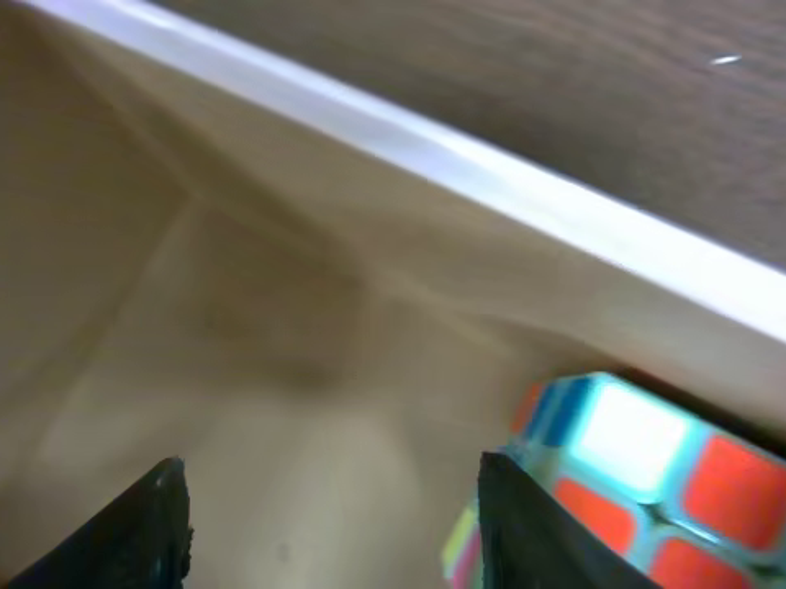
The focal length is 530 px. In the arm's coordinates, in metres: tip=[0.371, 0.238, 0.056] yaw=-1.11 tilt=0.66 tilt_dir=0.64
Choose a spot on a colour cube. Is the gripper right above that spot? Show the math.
Colour cube: pixel (721, 517)
Going straight down, the gripper lands at: (348, 458)
Error right in the picture ≈ 0.068 m
Error up in the picture ≈ -0.005 m
Picture right, in the arm's axes = (cos(yaw), sin(yaw)) = (cos(-1.11), sin(-1.11)) = (0.445, -0.896)
Picture up, in the arm's axes = (-sin(yaw), cos(yaw)) = (0.896, 0.445)
Move = error right × picture right + error up × picture up = 0.068 × (0.445, -0.896) + (-0.005) × (0.896, 0.445) = (0.026, -0.063) m
Goal = tip + move = (0.371, 0.238) + (0.026, -0.063) = (0.397, 0.175) m
Length of the move = √(0.026² + (-0.063)²) = 0.068 m
Lined up (within 0.02 m)? 0.068 ≥ 0.02, so no
